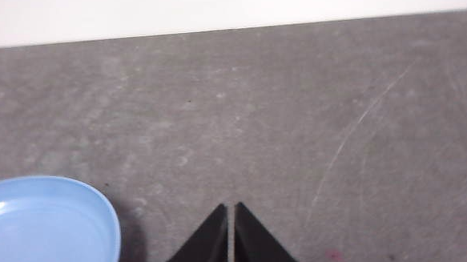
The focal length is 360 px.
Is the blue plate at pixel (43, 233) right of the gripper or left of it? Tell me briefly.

It's left for the blue plate.

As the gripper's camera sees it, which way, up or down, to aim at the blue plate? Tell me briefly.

Head down to aim at the blue plate.

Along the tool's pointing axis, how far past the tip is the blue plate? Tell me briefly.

Approximately 0.134 meters.

